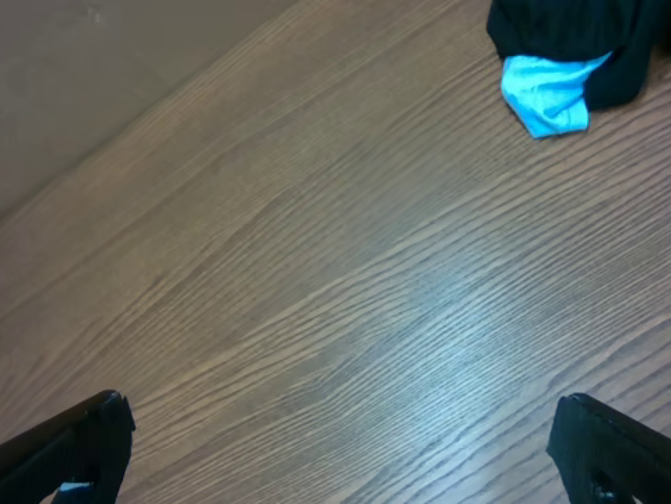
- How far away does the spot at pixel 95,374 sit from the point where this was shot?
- About 49.9 centimeters.
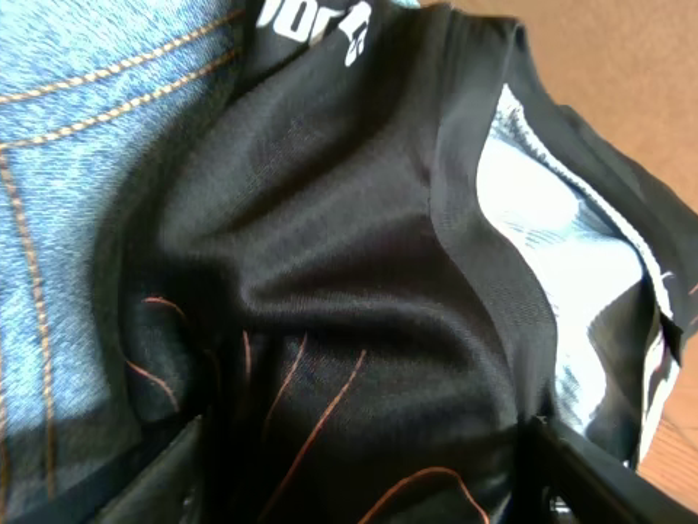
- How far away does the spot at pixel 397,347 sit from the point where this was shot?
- About 8.1 centimeters.
